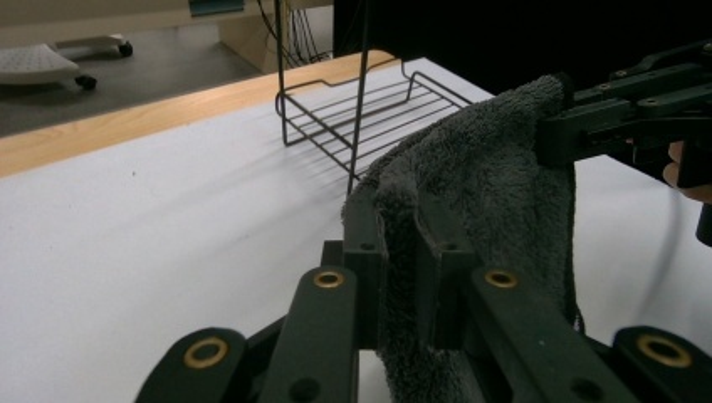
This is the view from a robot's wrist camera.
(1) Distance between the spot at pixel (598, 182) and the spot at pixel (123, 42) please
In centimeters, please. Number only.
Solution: 199
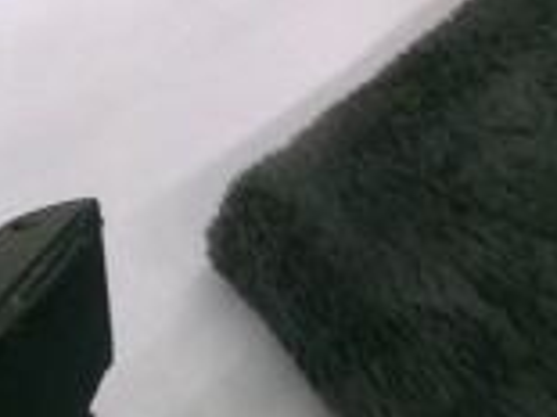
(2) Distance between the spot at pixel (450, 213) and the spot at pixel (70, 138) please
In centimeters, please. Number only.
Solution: 9
